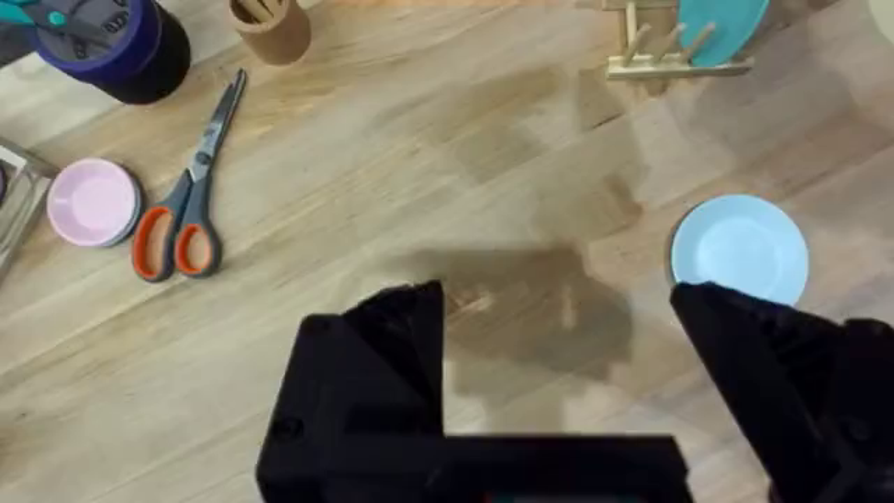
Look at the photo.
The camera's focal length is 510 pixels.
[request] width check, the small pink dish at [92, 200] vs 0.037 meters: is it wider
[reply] Yes.
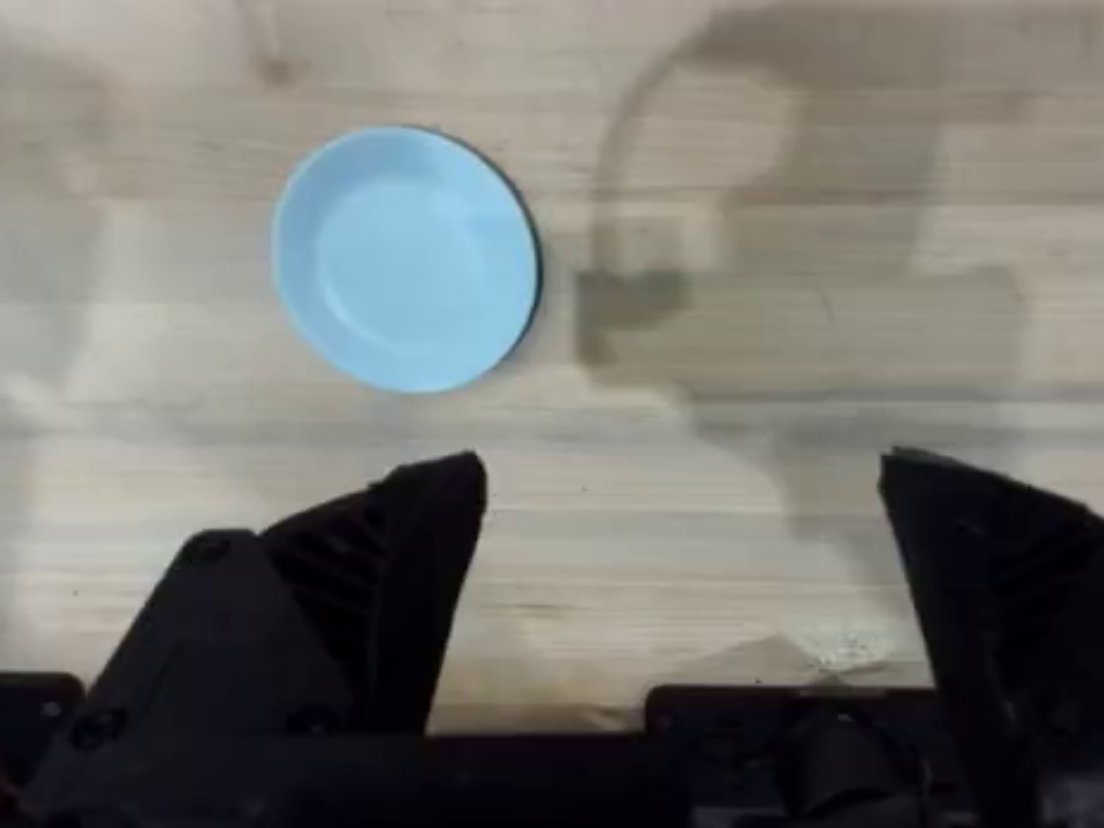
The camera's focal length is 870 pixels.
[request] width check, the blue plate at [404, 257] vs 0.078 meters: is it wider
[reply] Yes.
